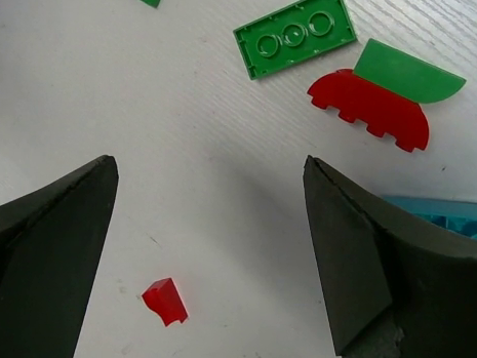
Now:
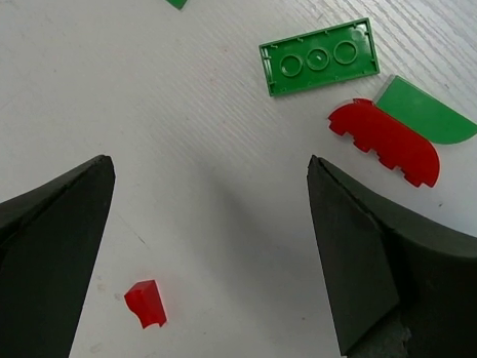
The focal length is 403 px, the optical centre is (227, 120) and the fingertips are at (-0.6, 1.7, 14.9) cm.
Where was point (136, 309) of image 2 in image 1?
[156, 307]
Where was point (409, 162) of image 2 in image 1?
[397, 127]
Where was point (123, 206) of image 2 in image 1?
[131, 207]
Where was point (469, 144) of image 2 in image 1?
[459, 99]
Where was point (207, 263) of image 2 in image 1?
[219, 255]
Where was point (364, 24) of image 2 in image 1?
out of view
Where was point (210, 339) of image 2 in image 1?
[232, 331]
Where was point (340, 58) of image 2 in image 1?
[315, 31]
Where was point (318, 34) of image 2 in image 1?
[289, 9]
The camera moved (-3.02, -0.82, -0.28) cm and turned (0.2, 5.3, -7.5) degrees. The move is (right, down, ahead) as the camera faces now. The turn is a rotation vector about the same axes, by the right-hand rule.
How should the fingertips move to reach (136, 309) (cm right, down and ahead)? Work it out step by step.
Match in image 1: (156, 307)
Lens distortion: small
With the camera's turn undone = (156, 307) rotated by (-0.2, -5.3, 7.5) degrees = (92, 300)
Shift in x = 92 − 136 = -44 px
Pixels from centre = 92 − 227 = -135 px
Depth = (focal length × move right − pixels from centre × move ahead) ÷ shift = (403 × (-3.02) − (-135) × (-0.28)) ÷ (-44) = (-1217.06 − 37.8) ÷ (-44) = -1254.86 ÷ (-44) = 28.5 cm
Right of the camera = (x − centre x) × depth ÷ focal length = (136 − 227) × 28.5 ÷ 403 = -6.4 cm
Down from the camera = (y − centre y) × depth ÷ focal length = (309 − 120) × 28.5 ÷ 403 = 13.4 cm
From the fingertips = (right, down, depth) − fingertips = (-6.4, 13.4, 28.5) − (-0.6, 1.7, 14.9) = (-5.8, 11.7, 13.6) cm
Between the fingers? no
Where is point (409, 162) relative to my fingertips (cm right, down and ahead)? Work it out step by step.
Match in image 1: (397, 127)
Lens distortion: small
With the camera's turn undone = (397, 127) rotated by (-0.2, -5.3, 7.5) degrees = (352, 147)
Shift in x = 352 − 409 = -57 px
Pixels from centre = 352 − 227 = 125 px
Depth = (focal length × move right − pixels from centre × move ahead) ÷ shift = (403 × (-3.02) − 125 × (-0.28)) ÷ (-57) = (-1217.06 − (-35)) ÷ (-57) = -1182.06 ÷ (-57) = 20.7 cm
Right of the camera ≈ 9.5 cm
Down from the camera ≈ 2.2 cm
From the fingertips = (right, down, depth) − fingertips = (9.5, 2.2, 20.7) − (-0.6, 1.7, 14.9) = (10.1, 0.5, 5.8) cm
Between the fingers? no
